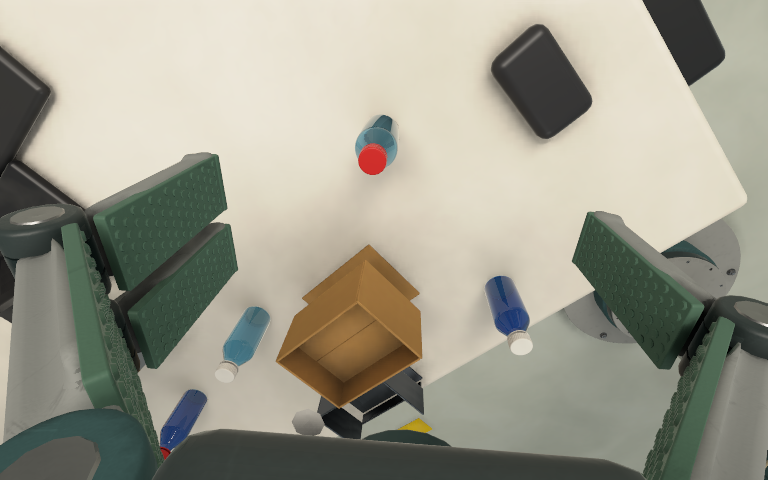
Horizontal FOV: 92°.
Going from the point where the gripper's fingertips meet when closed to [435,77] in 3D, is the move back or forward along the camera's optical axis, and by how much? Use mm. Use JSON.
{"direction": "forward", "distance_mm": 201}

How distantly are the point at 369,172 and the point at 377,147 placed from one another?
0.85 inches

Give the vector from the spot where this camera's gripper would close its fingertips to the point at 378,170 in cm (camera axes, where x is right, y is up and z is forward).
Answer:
(-1.3, 5.2, 13.6)

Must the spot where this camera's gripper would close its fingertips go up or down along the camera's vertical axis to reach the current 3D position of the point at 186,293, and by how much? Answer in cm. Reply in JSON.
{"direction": "down", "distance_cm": 2.7}

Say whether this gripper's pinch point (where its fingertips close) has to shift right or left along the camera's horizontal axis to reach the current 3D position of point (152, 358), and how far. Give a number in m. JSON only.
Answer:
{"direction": "left", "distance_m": 0.089}

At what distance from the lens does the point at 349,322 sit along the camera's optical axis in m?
0.427

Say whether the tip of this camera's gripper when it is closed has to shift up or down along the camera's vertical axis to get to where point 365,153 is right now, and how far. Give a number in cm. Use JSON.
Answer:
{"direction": "up", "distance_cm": 6.5}

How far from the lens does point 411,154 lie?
0.415 meters

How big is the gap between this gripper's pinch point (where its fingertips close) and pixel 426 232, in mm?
287

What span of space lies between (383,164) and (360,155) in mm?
20

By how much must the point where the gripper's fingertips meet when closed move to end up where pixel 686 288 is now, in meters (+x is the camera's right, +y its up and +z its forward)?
(0.087, -0.022, -0.058)

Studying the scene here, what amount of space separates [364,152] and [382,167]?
19 millimetres

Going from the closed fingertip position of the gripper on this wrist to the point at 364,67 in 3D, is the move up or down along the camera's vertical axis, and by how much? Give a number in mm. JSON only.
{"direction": "up", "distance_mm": 168}

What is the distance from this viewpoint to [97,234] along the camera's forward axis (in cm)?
11.5

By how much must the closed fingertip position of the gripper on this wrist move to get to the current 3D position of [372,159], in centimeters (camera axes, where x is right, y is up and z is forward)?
(-1.8, 6.0, 13.2)

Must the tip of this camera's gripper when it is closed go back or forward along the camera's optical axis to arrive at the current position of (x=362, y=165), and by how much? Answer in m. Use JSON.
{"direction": "forward", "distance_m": 0.135}

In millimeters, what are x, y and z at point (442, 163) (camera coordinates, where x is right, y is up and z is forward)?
(66, 86, 417)

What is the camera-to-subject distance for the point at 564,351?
1.495 meters

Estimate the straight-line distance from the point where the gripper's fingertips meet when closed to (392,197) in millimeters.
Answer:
268

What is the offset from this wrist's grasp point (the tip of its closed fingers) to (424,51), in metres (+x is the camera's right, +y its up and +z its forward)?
(0.032, 0.179, 0.191)
